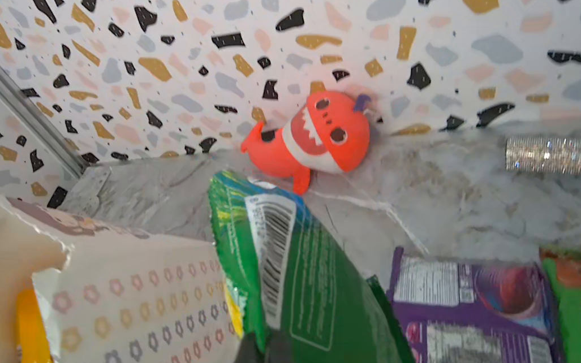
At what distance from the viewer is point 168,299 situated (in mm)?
277

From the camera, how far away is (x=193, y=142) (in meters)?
0.771

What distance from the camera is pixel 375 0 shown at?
0.484 metres

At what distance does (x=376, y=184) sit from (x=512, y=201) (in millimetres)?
165

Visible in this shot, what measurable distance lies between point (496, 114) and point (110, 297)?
0.553 meters

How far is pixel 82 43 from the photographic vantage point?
2.091ft

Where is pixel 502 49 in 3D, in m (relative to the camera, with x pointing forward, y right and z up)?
(0.497, 0.272, 0.163)

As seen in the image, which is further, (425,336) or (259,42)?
(259,42)

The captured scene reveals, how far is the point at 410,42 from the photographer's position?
517 millimetres

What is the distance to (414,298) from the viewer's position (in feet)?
1.351

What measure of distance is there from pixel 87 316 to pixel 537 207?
0.470 m

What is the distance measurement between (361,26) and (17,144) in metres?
0.759

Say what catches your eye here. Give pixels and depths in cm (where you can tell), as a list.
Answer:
- purple packet [476, 328]: 37.5 cm
- green-yellow packet [321, 303]

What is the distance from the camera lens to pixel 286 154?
57.6 centimetres

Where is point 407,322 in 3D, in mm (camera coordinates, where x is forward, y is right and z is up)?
(402, 113, -127)

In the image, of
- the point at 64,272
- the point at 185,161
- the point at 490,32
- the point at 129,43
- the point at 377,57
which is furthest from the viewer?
the point at 185,161

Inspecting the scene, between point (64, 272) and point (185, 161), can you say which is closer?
point (64, 272)

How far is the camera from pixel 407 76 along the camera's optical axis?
55.6cm
